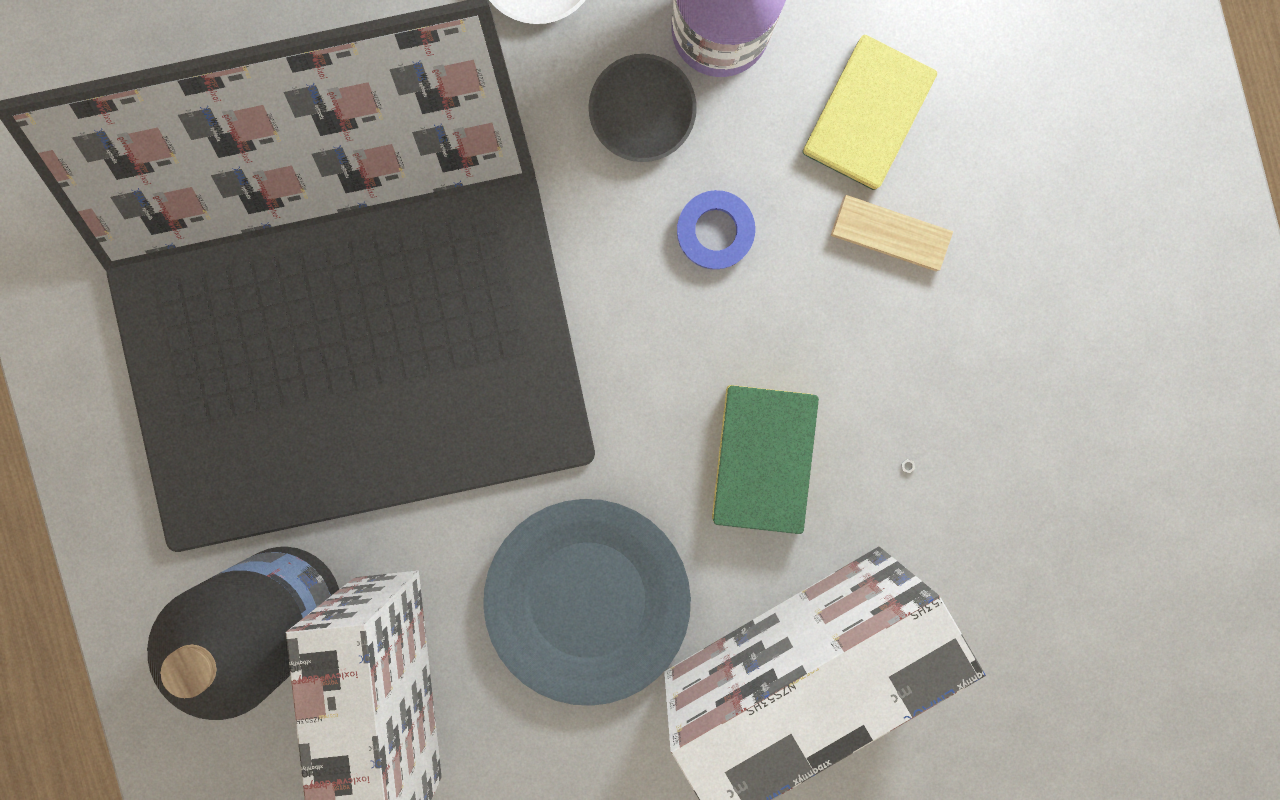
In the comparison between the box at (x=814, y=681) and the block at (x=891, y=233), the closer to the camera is the box.
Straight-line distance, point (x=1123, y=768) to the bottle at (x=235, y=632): 0.70 metres.
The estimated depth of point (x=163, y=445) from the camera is 1.42 metres.
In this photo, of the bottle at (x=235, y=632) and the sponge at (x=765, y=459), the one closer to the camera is the bottle.
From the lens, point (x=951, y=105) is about 1.42 metres away.
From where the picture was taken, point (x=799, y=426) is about 1.40 metres away.
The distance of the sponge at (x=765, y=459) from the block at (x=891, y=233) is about 0.20 metres.
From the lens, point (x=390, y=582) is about 1.37 metres away.
